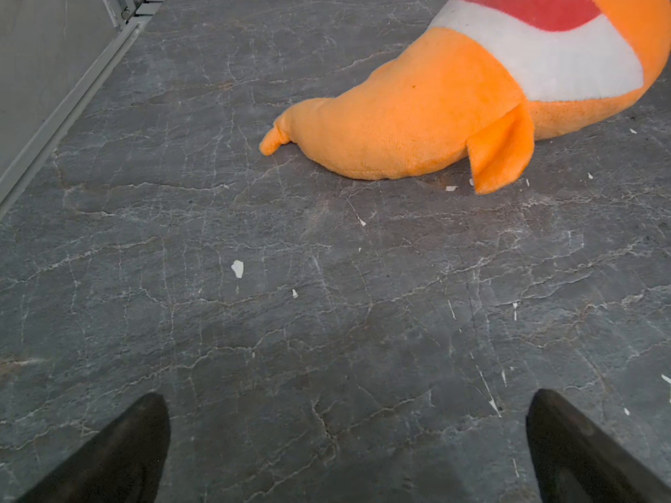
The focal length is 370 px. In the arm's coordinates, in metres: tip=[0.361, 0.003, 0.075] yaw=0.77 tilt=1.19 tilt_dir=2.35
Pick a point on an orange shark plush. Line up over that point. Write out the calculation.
Orange shark plush: pixel (478, 86)
Going straight down, the gripper lands at: (353, 466)
Gap right in the picture ≈ 0.066 m
Gap up in the picture ≈ 0.134 m
Picture right, in the arm's axes = (cos(yaw), sin(yaw)) = (cos(0.77), sin(0.77)) = (0.718, 0.696)
Picture up, in the arm's axes = (-sin(yaw), cos(yaw)) = (-0.696, 0.718)
Move = gap right · picture right + gap up · picture up = 0.066 · (0.718, 0.696) + 0.134 · (-0.696, 0.718) = (-0.046, 0.142) m
Target = tip + move = (0.361, 0.003) + (-0.046, 0.142) = (0.315, 0.145) m
Length of the move = √((-0.046)² + 0.142²) = 0.149 m
Already lined up (within 0.02 m)? 0.149 ≥ 0.02, so no
